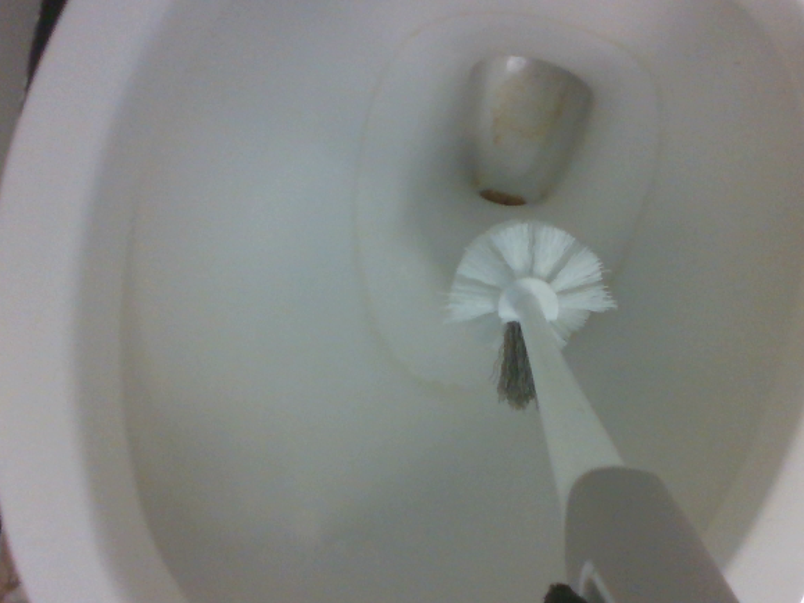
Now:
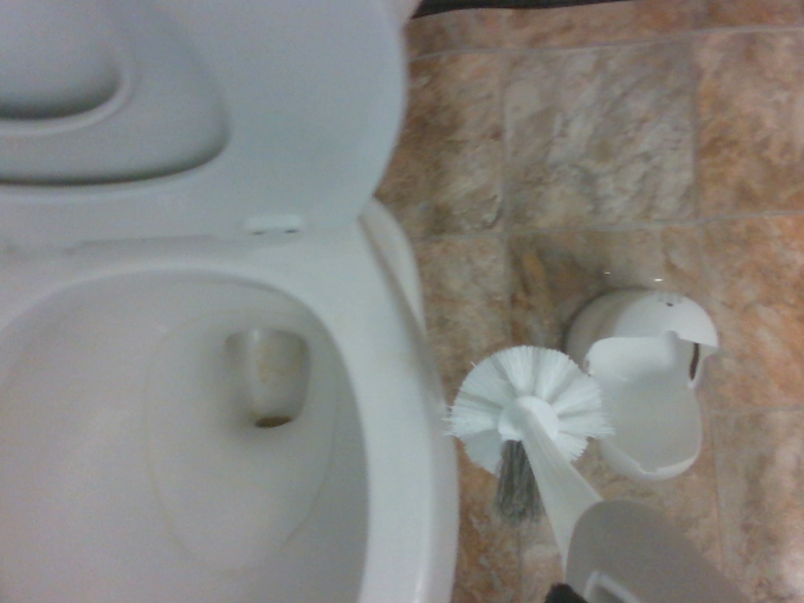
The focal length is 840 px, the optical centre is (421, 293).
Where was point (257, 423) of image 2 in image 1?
[482, 194]
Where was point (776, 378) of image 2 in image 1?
out of view
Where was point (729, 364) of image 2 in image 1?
out of view
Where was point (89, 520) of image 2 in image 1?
[264, 272]
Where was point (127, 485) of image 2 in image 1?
[315, 236]
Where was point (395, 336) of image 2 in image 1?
out of view
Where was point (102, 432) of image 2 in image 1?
[299, 152]
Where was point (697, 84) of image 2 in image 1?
out of view
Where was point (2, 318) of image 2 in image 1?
out of view
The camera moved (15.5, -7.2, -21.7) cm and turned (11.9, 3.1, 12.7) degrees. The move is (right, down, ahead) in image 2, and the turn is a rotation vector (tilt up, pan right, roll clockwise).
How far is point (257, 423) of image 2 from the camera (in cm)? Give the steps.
Same point in image 1: (482, 194)
Lens distortion: small
With the camera's turn undone = (482, 194) rotated by (-11.9, -3.1, -12.7) degrees = (433, 362)
Parallax in x = 433 - 257 = 176 px
Pixels from centre = 433 - 421 = 12 px
Depth = (focal length × move right - pixels from centre × move ahead) / parallax = (840 × 15.5 - 12 × (-21.7)) / 176 = (13020 - (-260.4)) / 176 = 13280.4 / 176 = 75.5 cm
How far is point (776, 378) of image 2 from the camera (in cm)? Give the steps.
Same point in image 1: out of view, so can't triangulate
Depth by eye ≈ 84.1 cm
